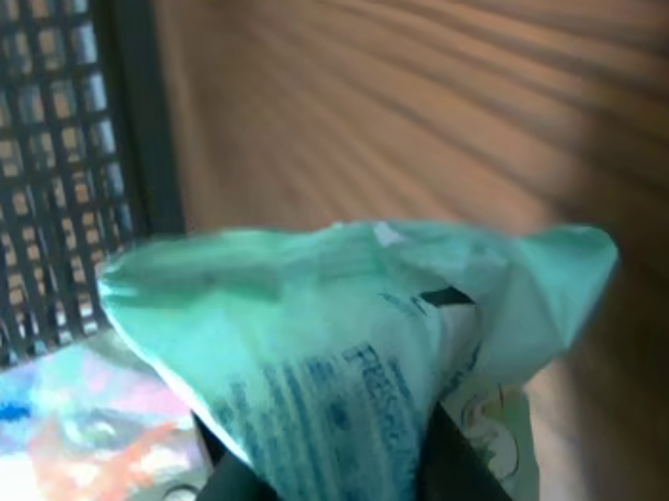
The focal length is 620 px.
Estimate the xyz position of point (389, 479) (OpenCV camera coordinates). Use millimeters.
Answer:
(6, 25, 70)

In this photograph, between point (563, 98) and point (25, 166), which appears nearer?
point (563, 98)

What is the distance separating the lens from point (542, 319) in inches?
3.79

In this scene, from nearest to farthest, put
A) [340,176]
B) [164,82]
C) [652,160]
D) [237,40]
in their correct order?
[652,160]
[340,176]
[237,40]
[164,82]

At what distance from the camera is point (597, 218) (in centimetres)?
11.6

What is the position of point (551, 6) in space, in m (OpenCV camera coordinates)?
(0.041, -0.046, 0.114)

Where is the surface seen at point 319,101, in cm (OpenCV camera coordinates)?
(-0.5, -5.3, 21.9)

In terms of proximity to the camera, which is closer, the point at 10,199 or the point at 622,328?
the point at 622,328

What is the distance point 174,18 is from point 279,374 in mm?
376

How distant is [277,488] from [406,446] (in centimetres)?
1.6

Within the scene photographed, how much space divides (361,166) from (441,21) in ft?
0.211

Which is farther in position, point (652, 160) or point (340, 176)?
point (340, 176)

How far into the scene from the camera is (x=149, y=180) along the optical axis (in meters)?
0.500

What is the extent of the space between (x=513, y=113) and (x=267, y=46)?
0.491ft

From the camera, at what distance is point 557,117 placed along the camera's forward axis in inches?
4.69

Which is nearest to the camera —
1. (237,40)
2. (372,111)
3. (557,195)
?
(557,195)

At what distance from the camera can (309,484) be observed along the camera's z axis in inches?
2.72

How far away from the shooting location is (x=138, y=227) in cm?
49.0

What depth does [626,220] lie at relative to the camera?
0.110 m

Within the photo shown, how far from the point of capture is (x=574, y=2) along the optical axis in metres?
0.109

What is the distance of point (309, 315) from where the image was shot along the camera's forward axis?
79 millimetres

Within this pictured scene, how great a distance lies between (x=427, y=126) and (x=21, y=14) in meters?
0.350
